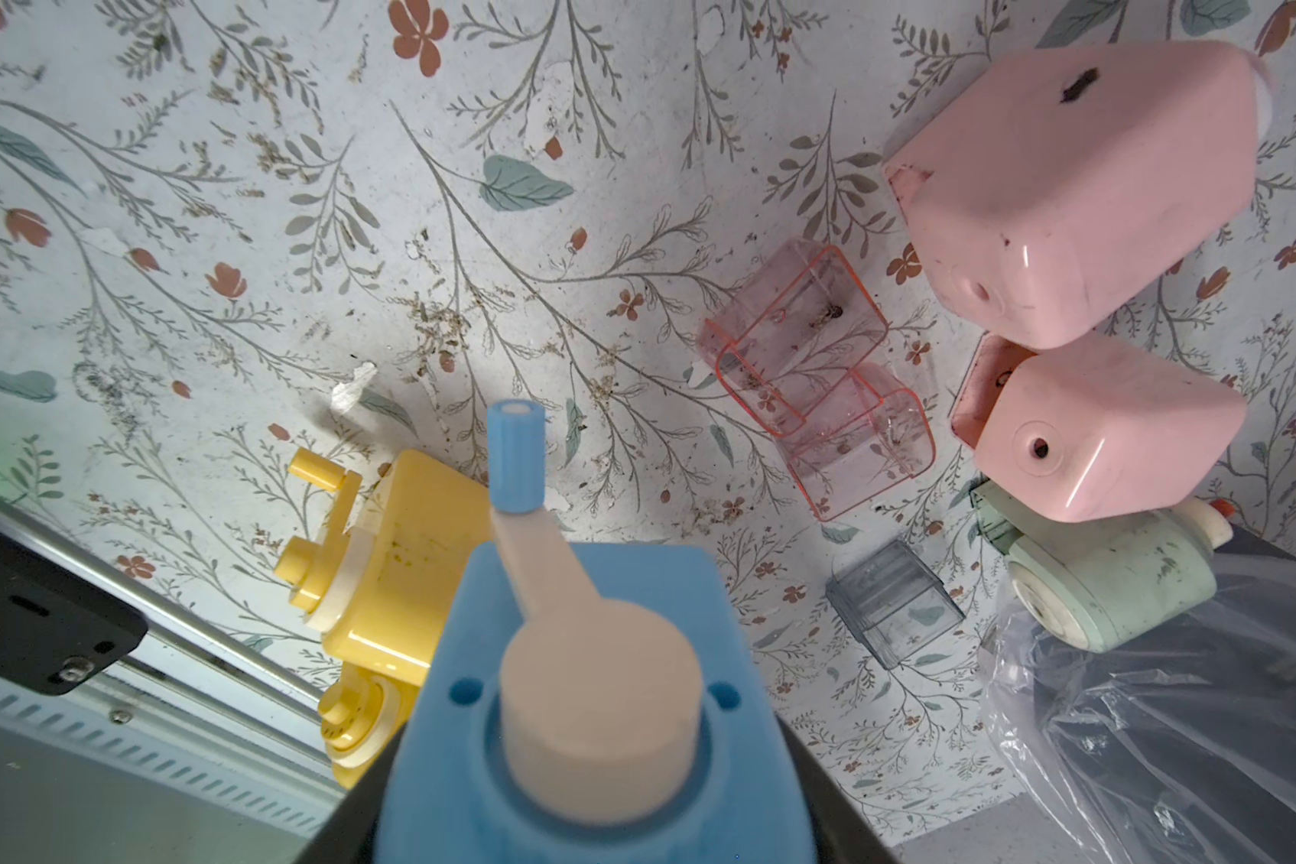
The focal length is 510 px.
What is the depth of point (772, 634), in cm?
35.6
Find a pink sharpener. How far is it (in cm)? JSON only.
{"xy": [1086, 164], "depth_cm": 13.7}
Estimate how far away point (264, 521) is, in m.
0.242
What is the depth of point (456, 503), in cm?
21.5
